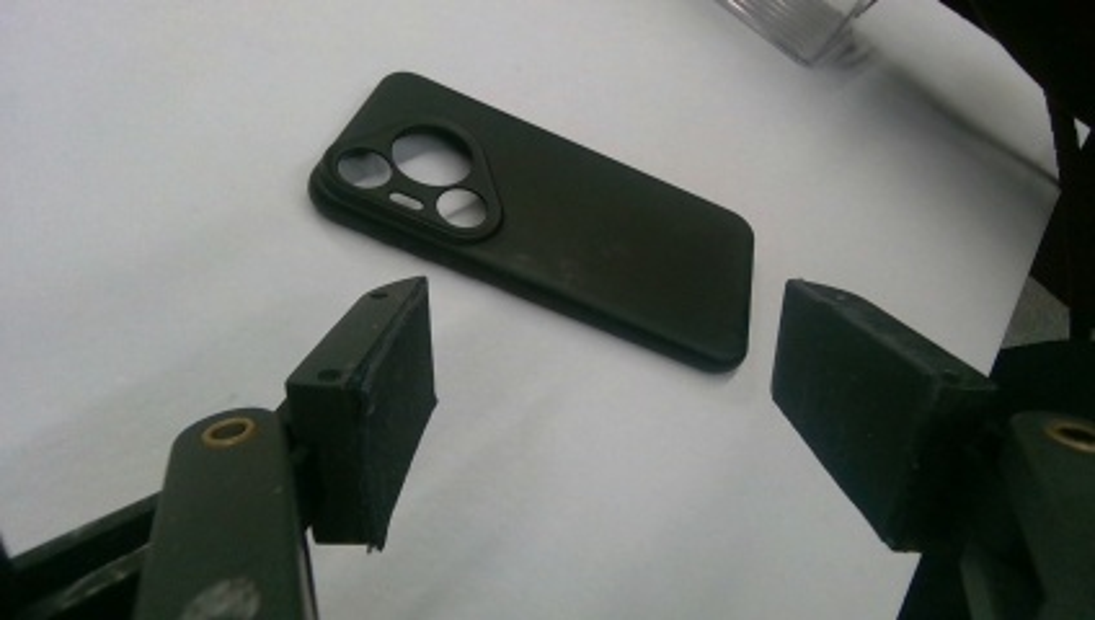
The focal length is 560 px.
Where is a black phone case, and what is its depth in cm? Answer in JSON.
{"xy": [597, 241], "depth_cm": 20.8}
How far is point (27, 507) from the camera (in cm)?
12.9
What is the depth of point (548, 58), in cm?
27.2
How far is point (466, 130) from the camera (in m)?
0.215
